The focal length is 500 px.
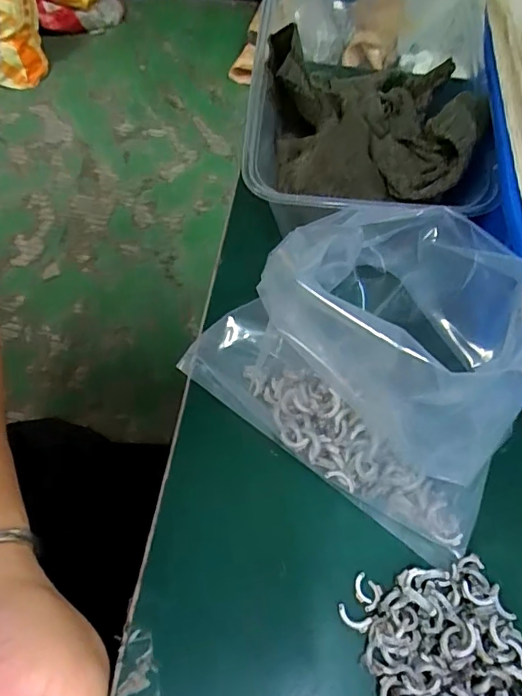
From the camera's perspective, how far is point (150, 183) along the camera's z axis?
136.9 cm

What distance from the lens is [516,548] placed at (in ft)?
0.67

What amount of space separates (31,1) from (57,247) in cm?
153.6

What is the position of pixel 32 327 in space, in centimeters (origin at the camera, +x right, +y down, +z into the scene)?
(-52.3, -4.7, 114.6)

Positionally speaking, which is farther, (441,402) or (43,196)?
(43,196)

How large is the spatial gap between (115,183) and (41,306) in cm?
44.8

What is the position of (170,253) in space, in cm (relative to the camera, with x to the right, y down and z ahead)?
(-21.8, -22.9, 121.1)

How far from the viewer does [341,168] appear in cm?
23.5

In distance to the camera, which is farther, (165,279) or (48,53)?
(48,53)

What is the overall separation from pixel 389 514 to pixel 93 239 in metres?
1.21

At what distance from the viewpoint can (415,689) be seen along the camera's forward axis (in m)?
0.18

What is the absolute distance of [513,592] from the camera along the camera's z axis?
197 millimetres

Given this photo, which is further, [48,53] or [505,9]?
[48,53]

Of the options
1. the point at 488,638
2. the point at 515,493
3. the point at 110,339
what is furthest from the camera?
the point at 110,339

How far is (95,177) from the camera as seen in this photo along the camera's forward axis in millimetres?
1426

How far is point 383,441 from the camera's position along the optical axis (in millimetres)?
206

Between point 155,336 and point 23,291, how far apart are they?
1.349ft

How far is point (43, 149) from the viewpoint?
1.54 metres

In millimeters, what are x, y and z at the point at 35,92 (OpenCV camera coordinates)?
(-818, -926, 1814)

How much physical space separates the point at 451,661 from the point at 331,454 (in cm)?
8.4

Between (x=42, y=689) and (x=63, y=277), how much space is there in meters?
1.17

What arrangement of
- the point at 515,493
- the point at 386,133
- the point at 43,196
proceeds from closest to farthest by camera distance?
the point at 515,493
the point at 386,133
the point at 43,196

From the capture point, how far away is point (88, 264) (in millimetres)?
1233
